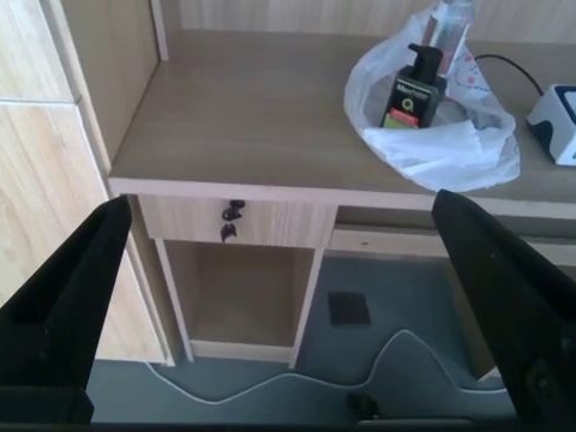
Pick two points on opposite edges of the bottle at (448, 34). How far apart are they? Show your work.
True span: about 5.6 cm
Edge pixels: (426, 26), (463, 40)
Span in the image = sqrt((463 - 426)^2 + (40 - 26)^2) = 40 px
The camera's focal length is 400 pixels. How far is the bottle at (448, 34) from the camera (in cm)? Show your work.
Depth = focal length * true span / span in the image = 400 * 5.6 / 40 = 56.0 cm
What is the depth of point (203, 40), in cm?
74.9
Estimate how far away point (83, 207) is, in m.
0.551
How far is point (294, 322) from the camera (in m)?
0.907
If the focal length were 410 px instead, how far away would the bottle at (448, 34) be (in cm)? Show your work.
Depth = focal length * true span / span in the image = 410 * 5.6 / 40 = 57.4 cm
